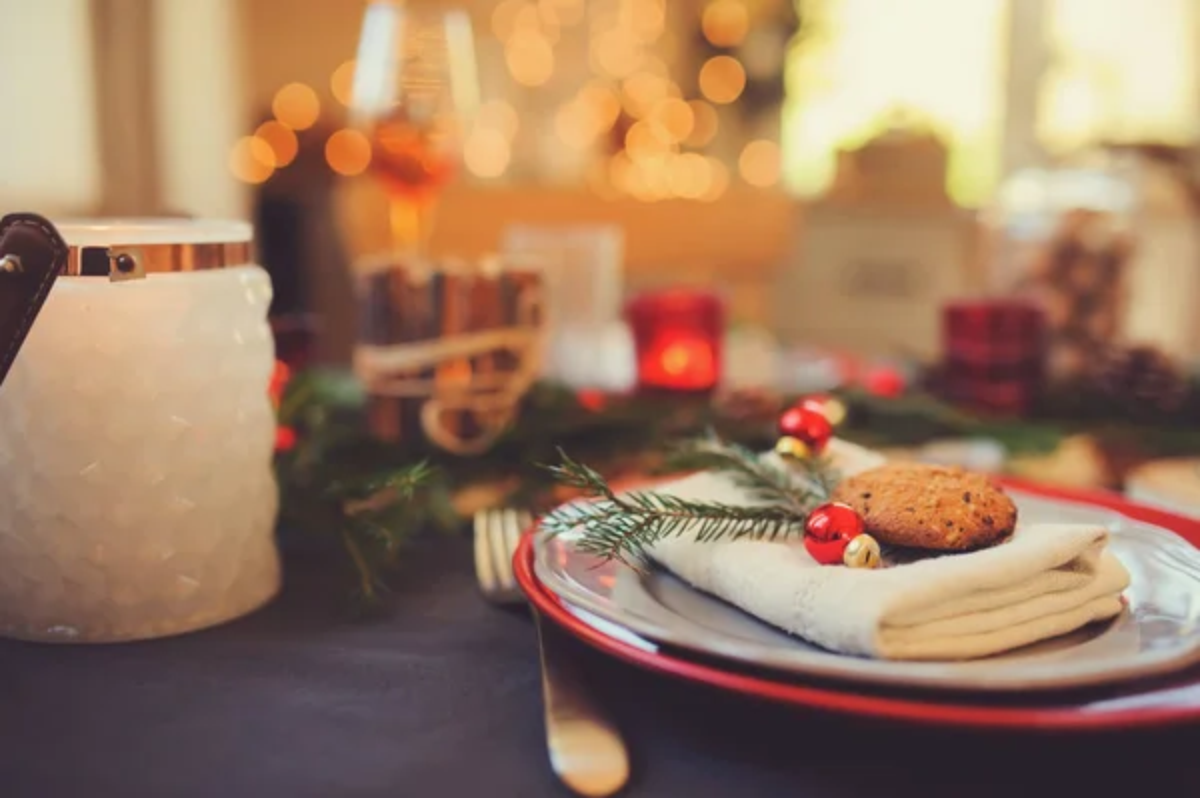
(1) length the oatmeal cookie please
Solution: 6.4 cm
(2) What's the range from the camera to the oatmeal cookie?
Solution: 60.3 cm
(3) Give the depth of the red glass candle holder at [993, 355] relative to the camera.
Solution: 111.2 cm
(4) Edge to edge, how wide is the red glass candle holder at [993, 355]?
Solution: 7.4 cm
